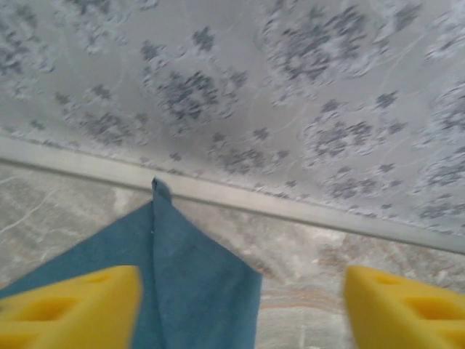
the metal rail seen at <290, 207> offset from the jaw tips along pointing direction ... 7.1 inches
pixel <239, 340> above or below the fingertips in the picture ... below
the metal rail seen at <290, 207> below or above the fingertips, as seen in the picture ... above
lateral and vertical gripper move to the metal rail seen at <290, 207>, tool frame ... right by 2.1 inches, down by 3.3 inches
